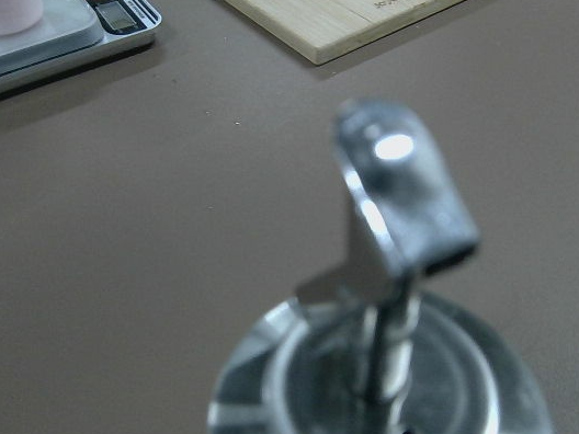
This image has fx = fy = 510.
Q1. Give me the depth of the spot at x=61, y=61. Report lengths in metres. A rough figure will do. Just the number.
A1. 0.44

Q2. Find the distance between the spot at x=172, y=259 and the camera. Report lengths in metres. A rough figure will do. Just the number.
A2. 0.31

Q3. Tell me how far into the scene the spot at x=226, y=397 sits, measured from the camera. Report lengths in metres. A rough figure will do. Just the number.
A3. 0.17

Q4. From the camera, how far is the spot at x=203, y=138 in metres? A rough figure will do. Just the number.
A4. 0.38

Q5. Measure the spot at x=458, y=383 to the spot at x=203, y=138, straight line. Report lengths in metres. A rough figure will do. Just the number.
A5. 0.28

